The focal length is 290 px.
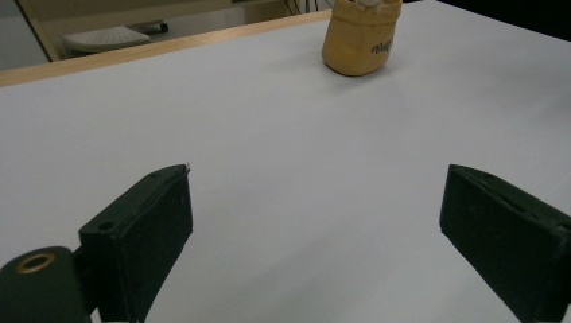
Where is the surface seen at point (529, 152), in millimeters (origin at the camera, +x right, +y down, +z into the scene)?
(217, -8, 258)

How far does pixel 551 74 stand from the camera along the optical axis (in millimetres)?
372

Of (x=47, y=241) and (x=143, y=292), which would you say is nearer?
(x=143, y=292)

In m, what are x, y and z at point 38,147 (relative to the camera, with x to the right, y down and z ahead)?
(-0.206, -0.012, 0.240)

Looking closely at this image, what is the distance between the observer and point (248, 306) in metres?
0.156

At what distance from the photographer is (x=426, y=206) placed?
0.689ft

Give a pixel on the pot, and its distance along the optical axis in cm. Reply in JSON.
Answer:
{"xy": [360, 41], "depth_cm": 31.8}

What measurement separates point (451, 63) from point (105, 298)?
1.452ft

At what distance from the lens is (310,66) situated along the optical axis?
364 millimetres

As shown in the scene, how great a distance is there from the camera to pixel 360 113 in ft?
0.961

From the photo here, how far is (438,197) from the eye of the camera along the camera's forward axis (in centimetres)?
21.6

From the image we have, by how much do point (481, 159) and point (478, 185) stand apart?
20.5 cm

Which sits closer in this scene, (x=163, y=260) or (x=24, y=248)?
(x=163, y=260)

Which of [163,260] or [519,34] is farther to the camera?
[519,34]

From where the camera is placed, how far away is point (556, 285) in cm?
6.1

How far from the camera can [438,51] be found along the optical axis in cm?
41.2

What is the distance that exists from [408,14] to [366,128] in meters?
0.379

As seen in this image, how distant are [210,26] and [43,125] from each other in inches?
82.36
